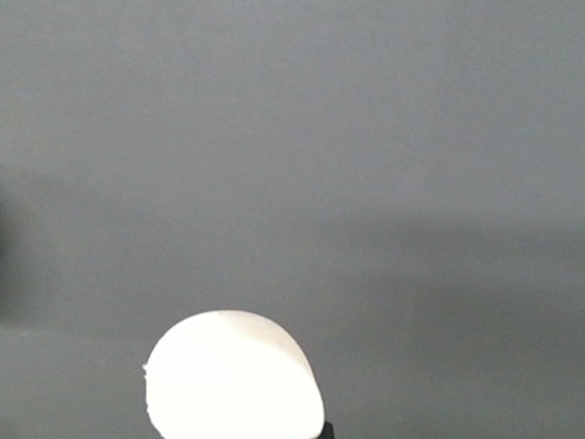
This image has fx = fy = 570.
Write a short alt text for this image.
A bright white rounded object against a plain grey surface.
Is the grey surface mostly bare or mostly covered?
The grey surface is mostly bare.
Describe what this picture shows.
A mostly empty grey surface with faint darker shadows fills the view, and a rounded, overexposed white shape is cut off by the bottom edge.
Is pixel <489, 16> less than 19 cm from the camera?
No.
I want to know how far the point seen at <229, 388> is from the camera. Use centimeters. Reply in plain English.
The point seen at <229, 388> sits about 15.4 cm away.
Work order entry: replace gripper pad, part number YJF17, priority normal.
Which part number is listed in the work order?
The part number listed is YJF17.
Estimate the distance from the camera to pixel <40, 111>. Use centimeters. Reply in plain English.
51.4 cm from the camera.
